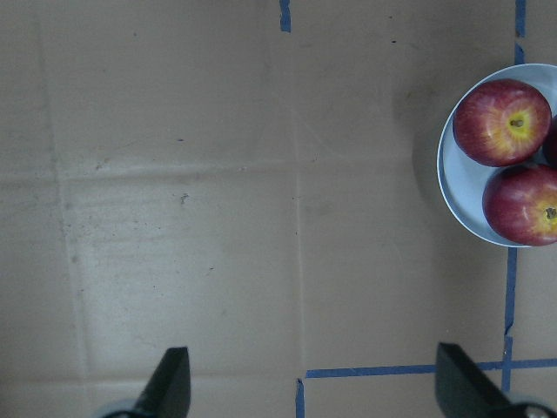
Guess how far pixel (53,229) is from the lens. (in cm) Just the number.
44
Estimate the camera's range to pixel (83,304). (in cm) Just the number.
45
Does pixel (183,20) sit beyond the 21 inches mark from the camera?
No.
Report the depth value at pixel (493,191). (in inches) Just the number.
15
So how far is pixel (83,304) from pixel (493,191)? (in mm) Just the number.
447
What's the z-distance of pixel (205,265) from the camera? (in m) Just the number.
0.44
